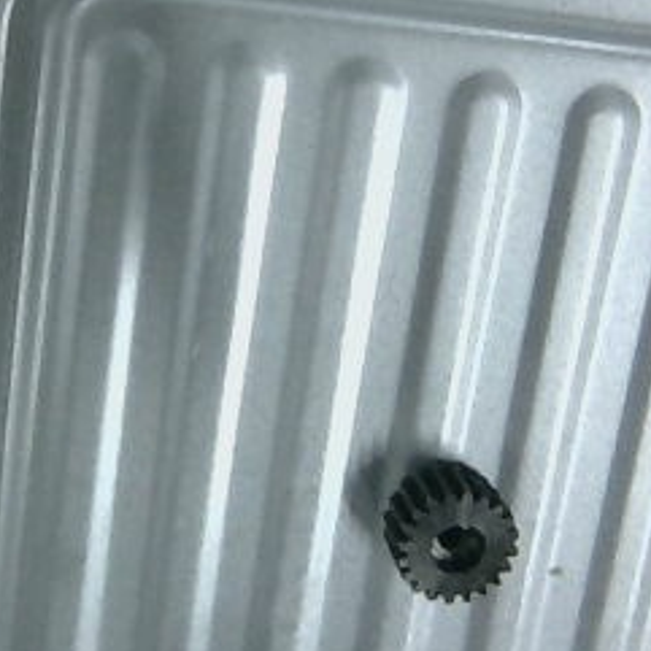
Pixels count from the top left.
To pick up the gear seen at 449,519, how wide is it across? I need it in cm. -> 2.1 centimeters
distance the gear seen at 449,519 and the tray seen at 322,187
I need it in cm. -> 6.0 centimeters
